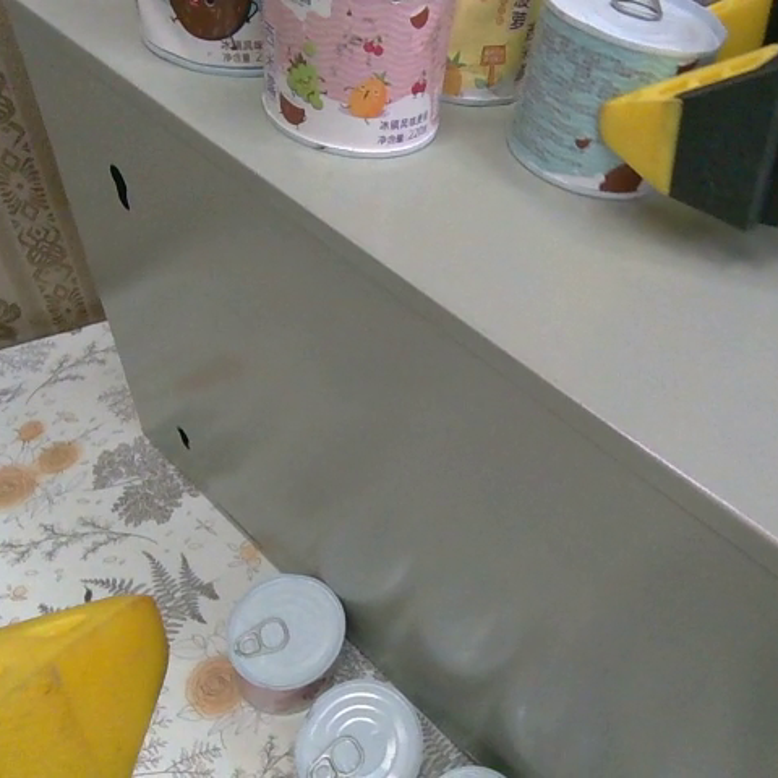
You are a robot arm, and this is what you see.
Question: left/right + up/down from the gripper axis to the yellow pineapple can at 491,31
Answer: 8 millimeters to the right; 94 millimeters up

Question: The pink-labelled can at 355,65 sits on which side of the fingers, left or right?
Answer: left

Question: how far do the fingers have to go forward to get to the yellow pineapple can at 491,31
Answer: 253 millimeters

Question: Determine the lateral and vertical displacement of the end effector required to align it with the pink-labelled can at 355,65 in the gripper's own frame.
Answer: 43 millimeters to the left; 78 millimeters up

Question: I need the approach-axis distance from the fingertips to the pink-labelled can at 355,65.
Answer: 186 millimeters

